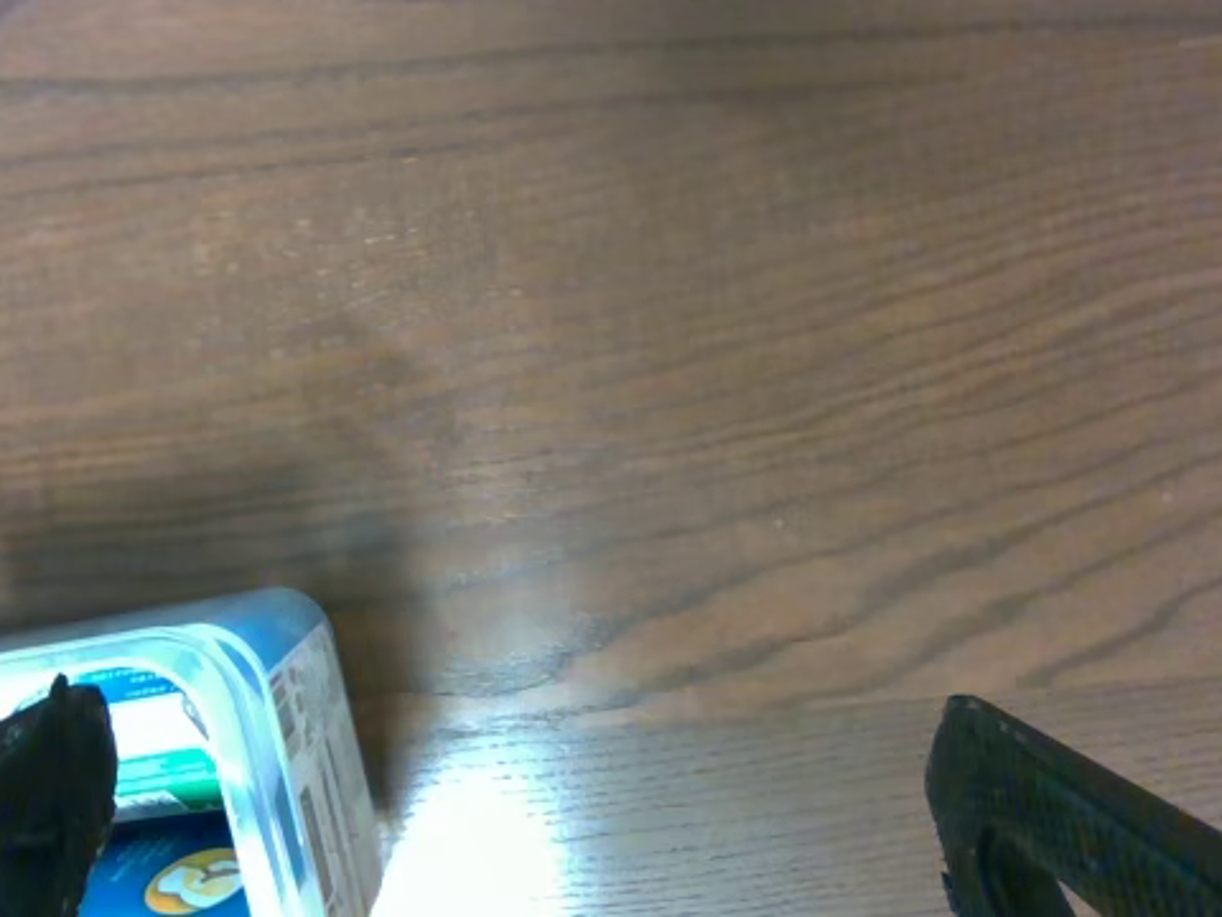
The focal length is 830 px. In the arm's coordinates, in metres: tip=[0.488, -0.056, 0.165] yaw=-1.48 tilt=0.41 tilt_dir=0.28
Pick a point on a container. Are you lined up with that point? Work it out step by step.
Container: pixel (212, 671)
Where the gripper would land: (566, 551)
Error right in the image ≈ -0.077 m
Error up in the image ≈ -0.016 m
Image right, in the arm's axes = (cos(yaw), sin(yaw)) = (cos(-1.48), sin(-1.48)) = (0.091, -0.996)
Image up, in the arm's axes = (-sin(yaw), cos(yaw)) = (0.996, 0.091)
Move = error right * image right + error up * image up = -0.077 * (0.091, -0.996) + (-0.016) * (0.996, 0.091) = (-0.023, 0.075) m
Goal = tip + move = (0.488, -0.056) + (-0.023, 0.075) = (0.465, 0.019) m
Distance to move = sqrt((-0.023)^2 + 0.075^2) = 0.078 m
Lined up (within 0.02 m)? 0.078 >= 0.02, so no
